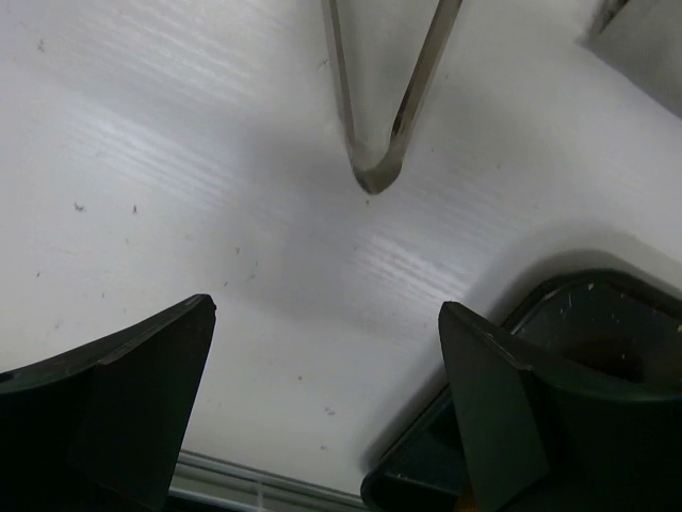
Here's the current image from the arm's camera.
camera-to-spot at pixel 223,94 distance ... 17 centimetres
the spot at pixel 383,197 z distance from camera ... 20 centimetres
the spot at pixel 165,166 distance from viewpoint ... 19 centimetres
farther from camera (the spot at pixel 653,136 vs the spot at pixel 588,268) ... the spot at pixel 588,268
camera range to the spot at pixel 530,274 ... 22 centimetres
viewer distance to the spot at pixel 505,415 ... 9 centimetres
distance from the spot at pixel 505,415 to the spot at pixel 383,197 ... 12 centimetres
